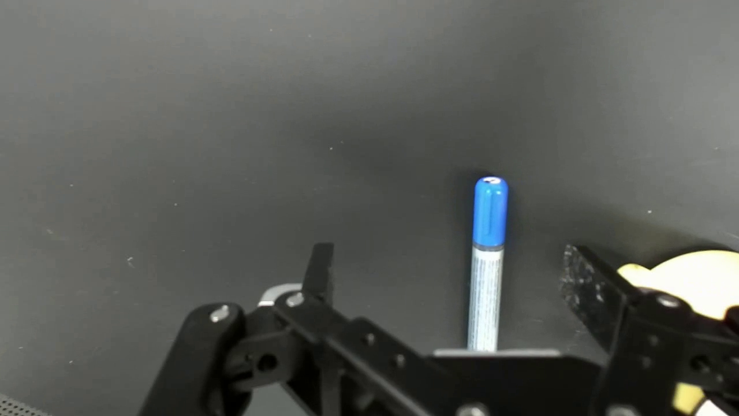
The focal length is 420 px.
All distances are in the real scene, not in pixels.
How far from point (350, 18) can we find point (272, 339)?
0.169 metres

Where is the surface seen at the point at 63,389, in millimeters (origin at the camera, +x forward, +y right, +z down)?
(360, -262, 153)

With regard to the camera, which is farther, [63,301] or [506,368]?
[63,301]

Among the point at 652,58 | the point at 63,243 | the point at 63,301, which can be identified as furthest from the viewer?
the point at 63,301

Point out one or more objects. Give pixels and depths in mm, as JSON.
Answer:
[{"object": "marker", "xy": [489, 223], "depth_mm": 236}, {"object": "mug", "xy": [702, 280], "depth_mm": 235}]

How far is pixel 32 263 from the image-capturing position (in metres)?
0.308

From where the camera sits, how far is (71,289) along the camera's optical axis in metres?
0.314

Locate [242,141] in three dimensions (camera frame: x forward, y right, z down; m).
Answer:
(0.250, -0.076, -0.041)

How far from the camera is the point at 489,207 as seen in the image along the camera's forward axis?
0.764 ft

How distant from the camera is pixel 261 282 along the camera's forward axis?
0.289 m

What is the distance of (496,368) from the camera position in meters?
0.092

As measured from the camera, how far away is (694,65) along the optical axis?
20.7 cm

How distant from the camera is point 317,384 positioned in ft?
0.341

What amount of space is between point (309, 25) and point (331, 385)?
0.608ft

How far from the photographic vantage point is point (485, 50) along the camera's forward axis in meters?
0.215

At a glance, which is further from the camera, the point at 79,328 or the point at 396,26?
the point at 79,328

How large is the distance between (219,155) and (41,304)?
203 mm

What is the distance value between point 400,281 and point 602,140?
143 mm
